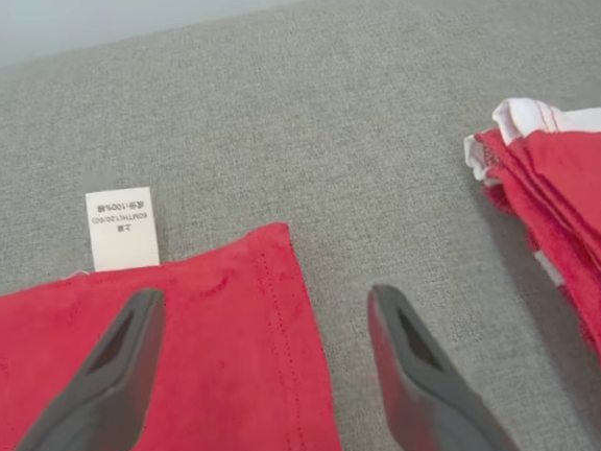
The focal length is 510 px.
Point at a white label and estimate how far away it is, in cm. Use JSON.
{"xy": [122, 232], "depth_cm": 20.0}
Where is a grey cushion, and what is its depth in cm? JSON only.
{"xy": [289, 115], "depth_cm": 25.6}
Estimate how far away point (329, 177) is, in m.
0.231
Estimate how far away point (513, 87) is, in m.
0.257
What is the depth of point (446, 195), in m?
0.221
